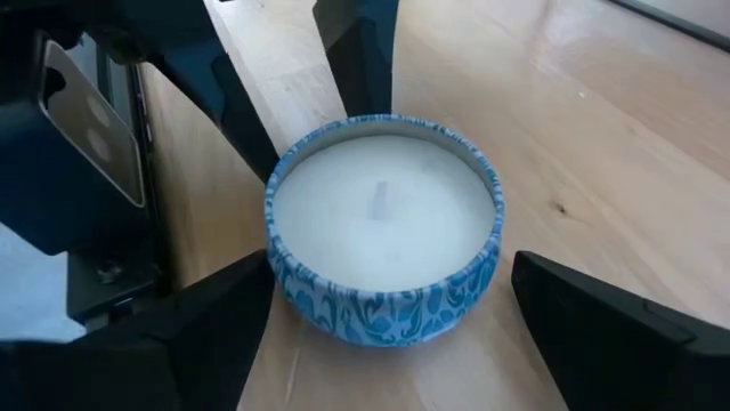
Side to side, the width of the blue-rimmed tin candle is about 5.5 centimeters.
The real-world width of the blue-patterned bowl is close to 5.5 centimeters.
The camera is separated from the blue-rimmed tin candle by 9.6 centimeters.
